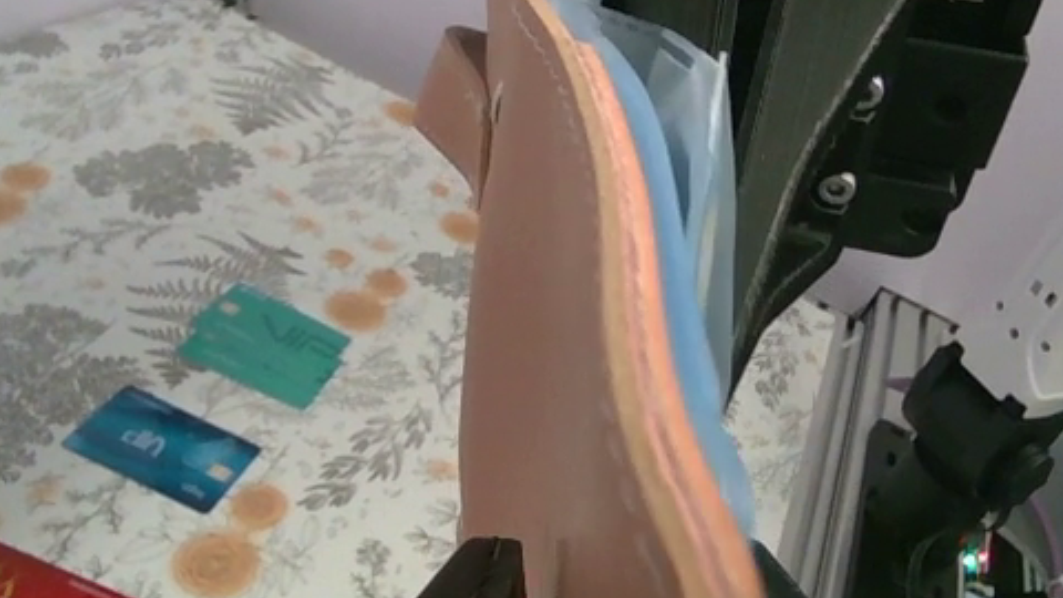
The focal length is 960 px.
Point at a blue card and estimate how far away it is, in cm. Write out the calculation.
Pixel: (142, 437)
Opposite edges: (93, 414), (233, 480)
Size in the image = √((233 - 93)² + (480 - 414)²) = 155 px
True size ≈ 8.4 cm
Depth = focal length · true size / size in the image = 960 · 8.4 / 155 = 52.0 cm
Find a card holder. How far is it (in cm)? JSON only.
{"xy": [585, 481], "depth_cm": 8.2}
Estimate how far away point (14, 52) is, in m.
0.753
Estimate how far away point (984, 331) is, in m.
0.559
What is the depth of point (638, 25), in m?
0.138
